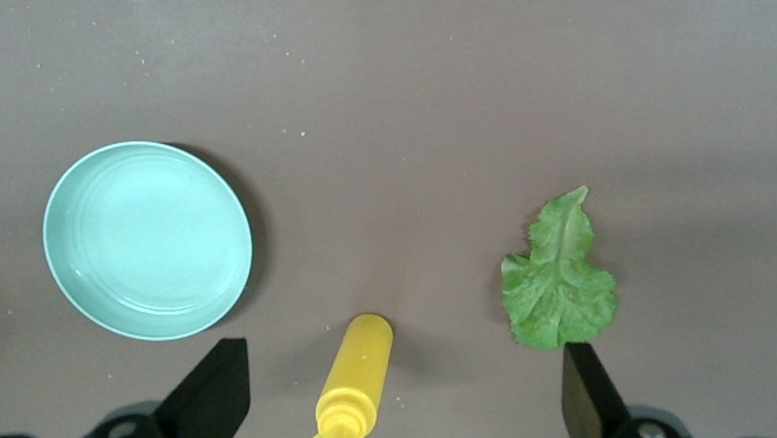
the lettuce leaf from gripper fingertips: 15.8 inches
tool-frame move to the yellow squeeze bottle: 2.4 inches left; 6.1 inches down; 9.2 inches forward
